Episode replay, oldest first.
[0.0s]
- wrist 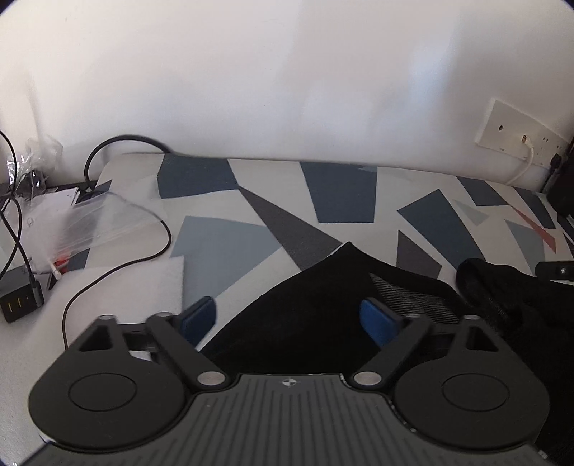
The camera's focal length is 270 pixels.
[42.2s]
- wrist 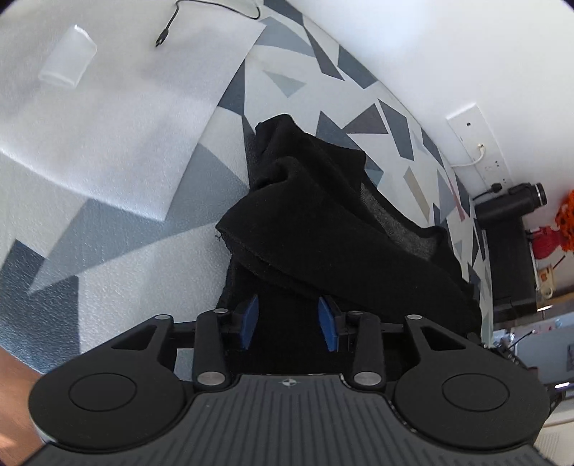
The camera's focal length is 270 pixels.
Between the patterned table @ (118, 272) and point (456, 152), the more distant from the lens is point (456, 152).
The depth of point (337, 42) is four hundred twenty-seven millimetres.
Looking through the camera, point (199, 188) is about one hundred seventy-seven millimetres away.
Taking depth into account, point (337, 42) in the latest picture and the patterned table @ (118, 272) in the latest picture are five hundred forty-four millimetres apart.
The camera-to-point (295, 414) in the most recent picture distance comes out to forty-nine millimetres.
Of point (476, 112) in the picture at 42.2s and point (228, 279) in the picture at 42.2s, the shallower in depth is point (228, 279) in the picture at 42.2s.
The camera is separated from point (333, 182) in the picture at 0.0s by three hundred twenty-five millimetres.
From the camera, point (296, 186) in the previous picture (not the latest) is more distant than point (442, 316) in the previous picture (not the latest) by one hundred thirty-one millimetres.
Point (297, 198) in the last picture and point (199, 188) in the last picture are sixty-nine millimetres apart.
